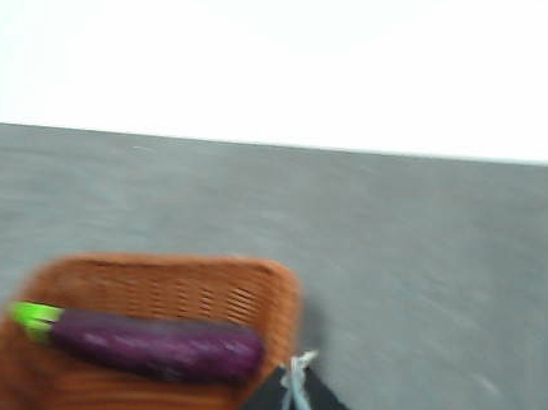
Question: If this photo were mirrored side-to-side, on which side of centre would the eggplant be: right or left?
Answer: right

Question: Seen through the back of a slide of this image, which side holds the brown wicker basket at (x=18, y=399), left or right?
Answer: right

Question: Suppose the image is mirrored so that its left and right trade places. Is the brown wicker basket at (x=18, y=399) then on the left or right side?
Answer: right

